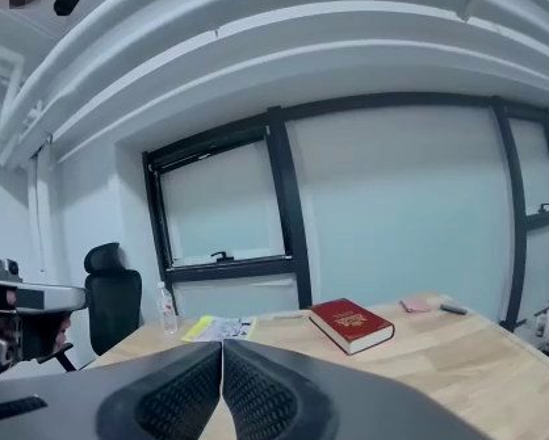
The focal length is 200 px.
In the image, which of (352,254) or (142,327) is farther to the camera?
(352,254)

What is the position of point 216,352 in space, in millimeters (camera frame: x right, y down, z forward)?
(-28, 70, 87)

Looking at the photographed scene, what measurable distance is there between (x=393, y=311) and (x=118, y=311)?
131.8cm

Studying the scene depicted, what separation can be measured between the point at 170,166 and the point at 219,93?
1.956 ft

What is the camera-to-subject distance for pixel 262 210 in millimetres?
1213

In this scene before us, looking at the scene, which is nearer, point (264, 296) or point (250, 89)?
point (250, 89)

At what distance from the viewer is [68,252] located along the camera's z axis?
0.956m

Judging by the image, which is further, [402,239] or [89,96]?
[402,239]

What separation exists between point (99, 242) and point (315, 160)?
1447 millimetres

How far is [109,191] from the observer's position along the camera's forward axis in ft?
3.055

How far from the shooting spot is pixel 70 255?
0.955 m

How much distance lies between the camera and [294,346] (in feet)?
1.890

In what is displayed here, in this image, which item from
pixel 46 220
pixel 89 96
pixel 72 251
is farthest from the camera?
pixel 72 251

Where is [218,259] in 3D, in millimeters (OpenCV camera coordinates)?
(-355, 254, 1220)

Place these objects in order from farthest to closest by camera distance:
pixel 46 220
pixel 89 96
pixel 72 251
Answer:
pixel 72 251 > pixel 46 220 > pixel 89 96

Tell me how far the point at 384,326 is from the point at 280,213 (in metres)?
0.793

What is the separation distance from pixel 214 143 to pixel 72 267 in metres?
1.384

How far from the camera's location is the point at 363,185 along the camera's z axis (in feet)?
3.858

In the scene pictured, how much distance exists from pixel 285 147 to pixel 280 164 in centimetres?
10.3

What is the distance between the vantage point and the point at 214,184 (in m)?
1.228

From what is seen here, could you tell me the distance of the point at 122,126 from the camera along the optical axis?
0.928m

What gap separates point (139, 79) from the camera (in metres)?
0.788

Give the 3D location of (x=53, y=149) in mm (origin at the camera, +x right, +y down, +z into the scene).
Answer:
(-1591, -612, 877)
